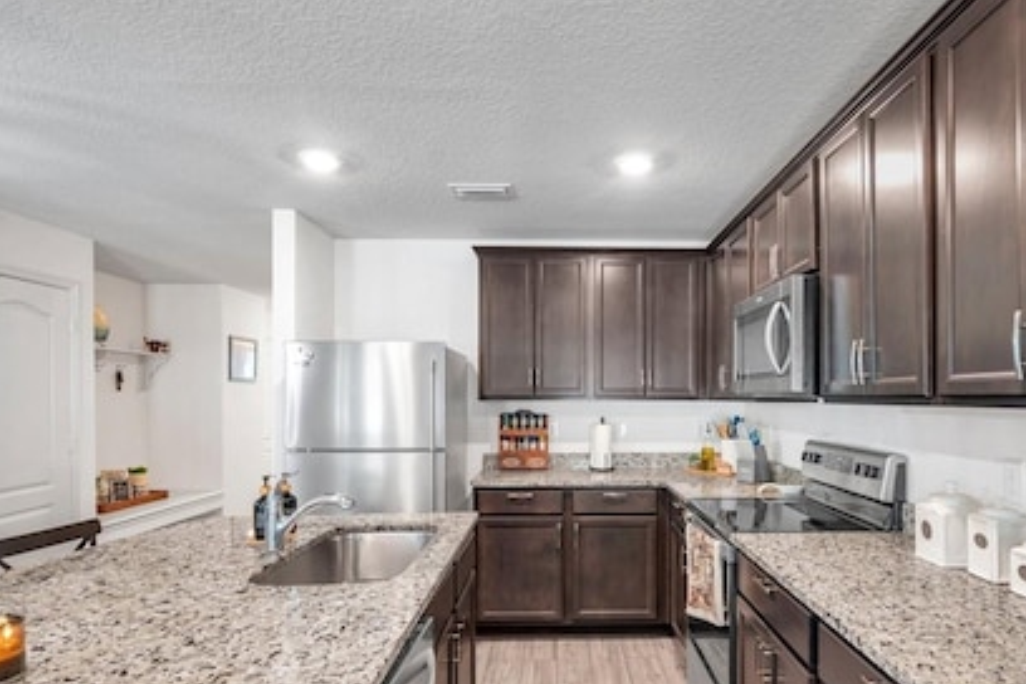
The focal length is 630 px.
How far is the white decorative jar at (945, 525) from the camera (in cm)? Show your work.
Opposite edges: (945, 490), (945, 567)
Physical size ≈ 22.0 cm
Size in the image = 567 - 490 = 77 px
Distance = focal length · physical size / size in the image = 630 · 22.0 / 77 = 180.0 cm
